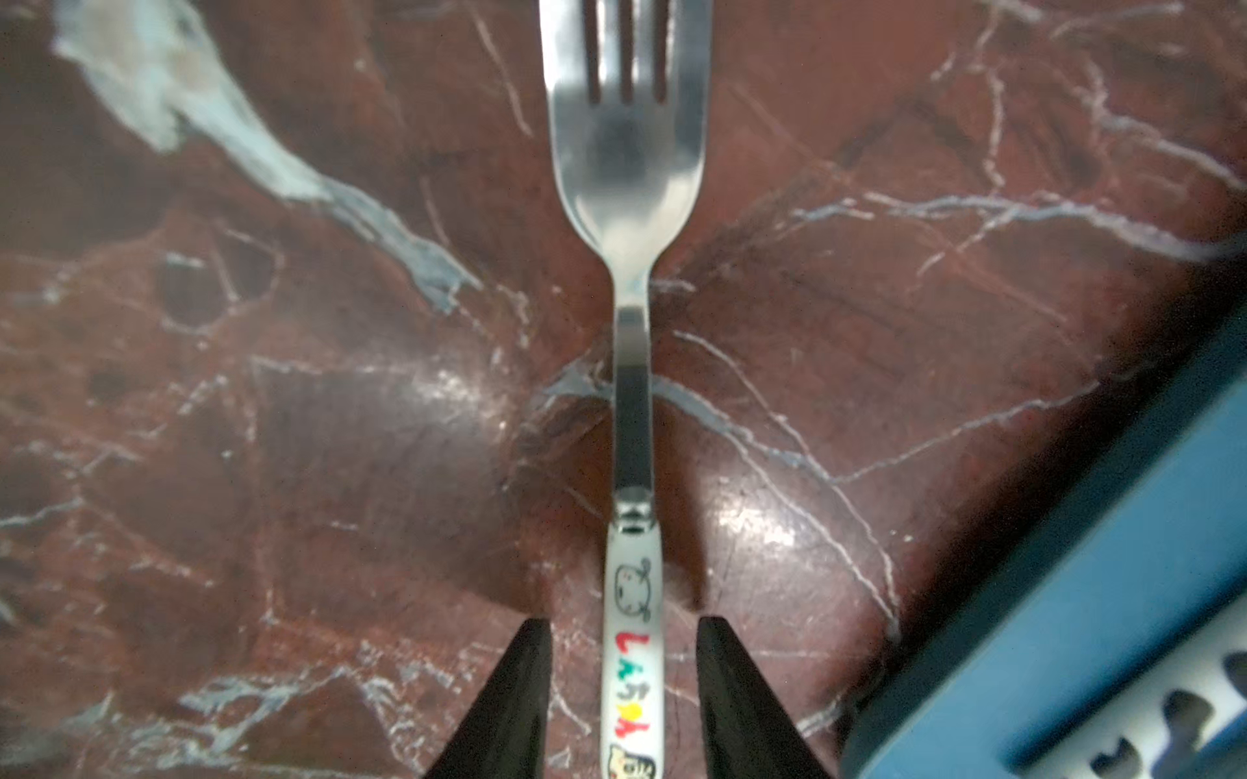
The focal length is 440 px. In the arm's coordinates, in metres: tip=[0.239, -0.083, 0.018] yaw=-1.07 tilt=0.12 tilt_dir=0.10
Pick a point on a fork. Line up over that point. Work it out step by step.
Fork: at (625, 87)
Spot straight below the gripper: (623, 634)
Offset right in the picture ≈ 0.000 m
Offset up in the picture ≈ 0.097 m
Picture right, in the arm's axes = (cos(yaw), sin(yaw)) = (cos(-1.07), sin(-1.07)) = (0.480, -0.877)
Picture up, in the arm's axes = (-sin(yaw), cos(yaw)) = (0.877, 0.480)
Move = offset right × picture right + offset up × picture up = 0.000 × (0.480, -0.877) + 0.097 × (0.877, 0.480) = (0.085, 0.047) m
Target = tip + move = (0.239, -0.083) + (0.085, 0.047) = (0.324, -0.036) m
Length of the move = √(0.085² + 0.047²) = 0.097 m
Lined up to begin with (within 0.02 m)? 0.097 ≥ 0.02, so no
